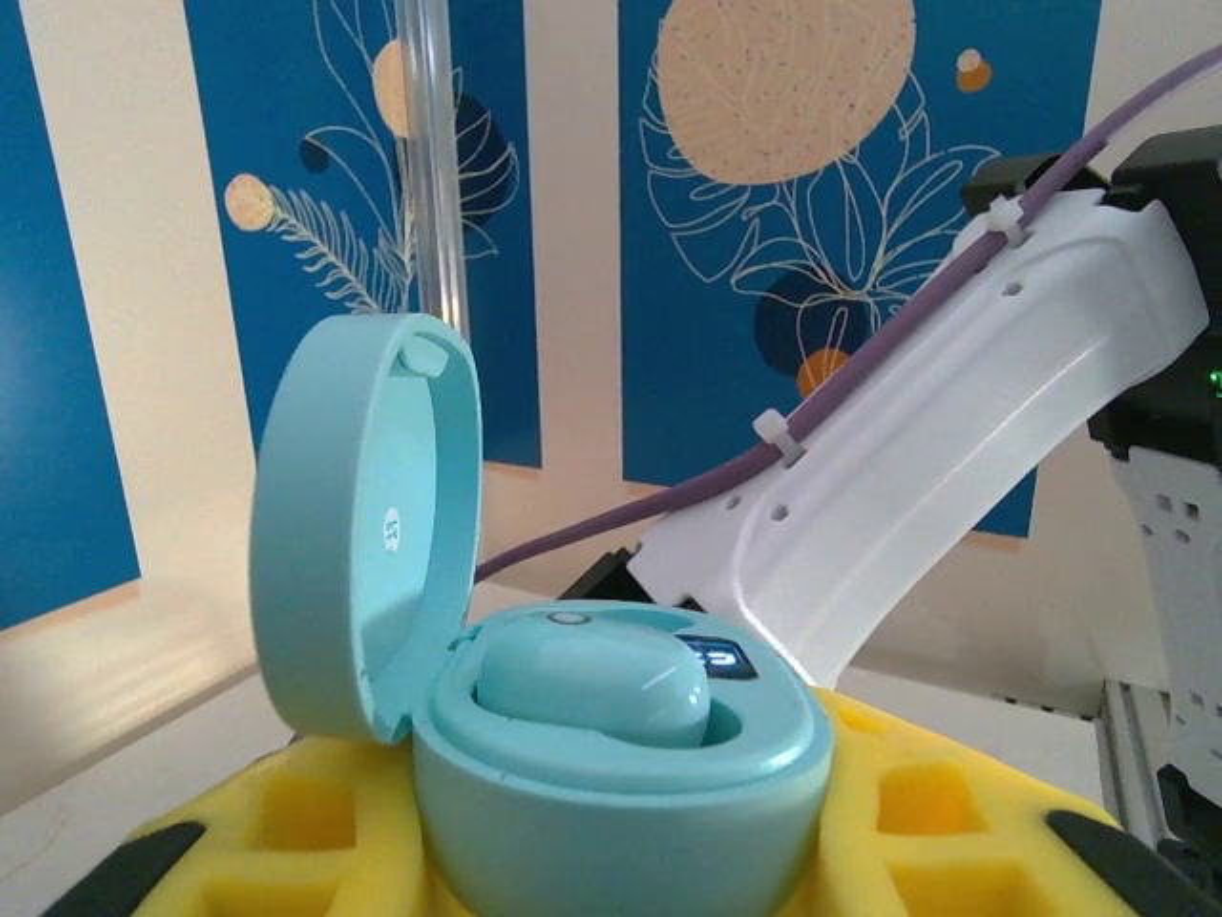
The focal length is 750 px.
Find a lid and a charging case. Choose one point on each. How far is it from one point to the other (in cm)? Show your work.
Lid: pixel (405, 381), depth ≈ 8.0 cm
Charging case: pixel (548, 820), depth ≈ 5.3 cm
Offset in the image plane ≈ 3.8 cm
Depth offset = 8.0 - 5.3 = 2.7 cm
Distance = sqrt(offset in the image plane^2 + depth offset^2) = sqrt(3.8^2 + 2.7^2) = 4.7 cm
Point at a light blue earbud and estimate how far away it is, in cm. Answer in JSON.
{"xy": [631, 682], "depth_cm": 6.4}
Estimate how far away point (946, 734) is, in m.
0.61
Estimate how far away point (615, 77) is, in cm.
76.3
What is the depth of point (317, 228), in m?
0.76
